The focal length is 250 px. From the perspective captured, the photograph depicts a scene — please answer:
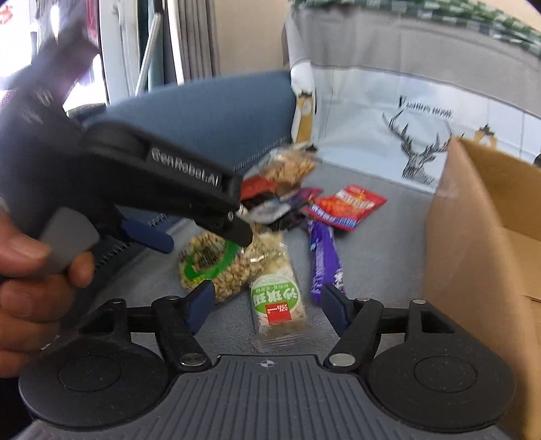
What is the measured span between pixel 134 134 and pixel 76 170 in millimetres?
35

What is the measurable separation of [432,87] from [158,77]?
722 mm

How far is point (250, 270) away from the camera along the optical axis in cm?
22.4

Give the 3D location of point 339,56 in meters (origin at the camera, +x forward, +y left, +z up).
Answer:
(0.467, -0.166, 0.384)

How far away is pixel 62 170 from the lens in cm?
9.4

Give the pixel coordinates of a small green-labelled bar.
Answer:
(278,304)

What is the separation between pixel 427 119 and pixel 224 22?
0.77 metres

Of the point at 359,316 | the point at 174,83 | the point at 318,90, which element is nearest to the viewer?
the point at 359,316

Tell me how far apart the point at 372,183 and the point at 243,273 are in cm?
30.9

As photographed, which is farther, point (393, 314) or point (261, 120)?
point (261, 120)

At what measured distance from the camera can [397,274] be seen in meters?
0.26

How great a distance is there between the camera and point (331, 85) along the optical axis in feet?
1.65

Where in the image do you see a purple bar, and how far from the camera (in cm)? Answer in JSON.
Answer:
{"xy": [324, 260], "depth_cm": 25.8}

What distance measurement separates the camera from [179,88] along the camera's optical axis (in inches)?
12.33

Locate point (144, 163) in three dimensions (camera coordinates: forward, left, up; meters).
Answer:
(0.107, 0.057, 0.029)

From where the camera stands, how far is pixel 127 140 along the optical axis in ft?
0.33

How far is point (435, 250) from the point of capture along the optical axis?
0.754ft

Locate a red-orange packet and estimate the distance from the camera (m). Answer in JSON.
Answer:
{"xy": [348, 206], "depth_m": 0.344}

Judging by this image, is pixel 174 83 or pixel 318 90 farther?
pixel 174 83

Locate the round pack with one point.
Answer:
(209,264)

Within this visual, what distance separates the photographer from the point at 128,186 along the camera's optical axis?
0.378 ft
